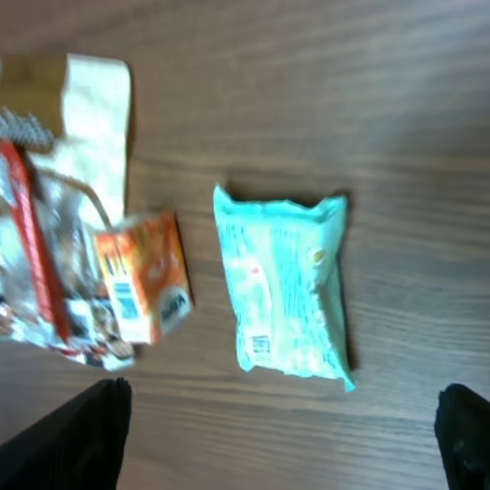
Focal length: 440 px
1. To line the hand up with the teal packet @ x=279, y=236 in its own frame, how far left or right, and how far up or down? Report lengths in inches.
0.2 inches left, then 1.0 inches down
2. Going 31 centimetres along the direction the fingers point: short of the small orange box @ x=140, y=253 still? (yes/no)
no
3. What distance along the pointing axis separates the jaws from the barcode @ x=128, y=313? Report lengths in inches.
about 6.0 inches
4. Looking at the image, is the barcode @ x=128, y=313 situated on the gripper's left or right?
left
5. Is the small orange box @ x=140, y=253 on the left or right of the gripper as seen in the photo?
left
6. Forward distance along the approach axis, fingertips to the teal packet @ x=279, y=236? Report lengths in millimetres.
about 148 millimetres
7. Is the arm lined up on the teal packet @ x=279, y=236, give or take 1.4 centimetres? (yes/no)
no
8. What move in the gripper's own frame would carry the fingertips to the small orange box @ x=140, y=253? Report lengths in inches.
3.5 inches left, then 1.7 inches down, then 6.5 inches forward
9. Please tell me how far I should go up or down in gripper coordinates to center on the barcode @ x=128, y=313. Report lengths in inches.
3.1 inches down
